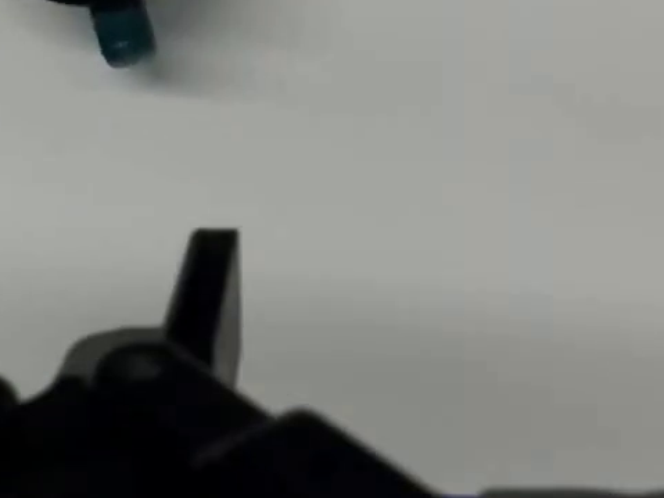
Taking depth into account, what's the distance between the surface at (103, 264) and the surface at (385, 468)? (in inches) In the real scene, the surface at (103, 264) and the surface at (385, 468) are separated by 18.9 inches, point to point.
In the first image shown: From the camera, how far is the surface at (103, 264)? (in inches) Along the camera's viewing axis, the surface at (103, 264) is 21.9 inches out.
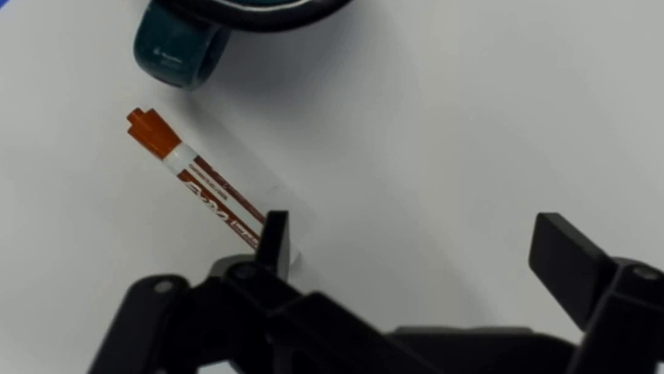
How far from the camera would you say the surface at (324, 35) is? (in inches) Along the camera's viewing axis, the surface at (324, 35) is 9.8 inches out.
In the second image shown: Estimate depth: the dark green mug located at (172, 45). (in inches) The camera depth at the dark green mug located at (172, 45) is 6.6 inches.
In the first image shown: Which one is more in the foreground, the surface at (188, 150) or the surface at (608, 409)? The surface at (188, 150) and the surface at (608, 409) differ in depth, and the closer of them is the surface at (188, 150).
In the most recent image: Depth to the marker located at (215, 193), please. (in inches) Seen from the camera, the marker located at (215, 193) lies at a depth of 9.7 inches.
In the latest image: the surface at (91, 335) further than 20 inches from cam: no
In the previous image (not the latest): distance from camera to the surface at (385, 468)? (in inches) Along the camera's viewing axis, the surface at (385, 468) is 3.7 inches out.
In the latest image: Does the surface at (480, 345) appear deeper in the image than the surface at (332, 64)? no
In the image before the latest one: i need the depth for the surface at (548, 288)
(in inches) The camera depth at the surface at (548, 288) is 24.1 inches.
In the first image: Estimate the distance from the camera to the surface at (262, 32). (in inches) The distance from the camera to the surface at (262, 32) is 21.1 inches.
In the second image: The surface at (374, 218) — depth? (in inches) The distance from the camera to the surface at (374, 218) comes out to 11.2 inches.
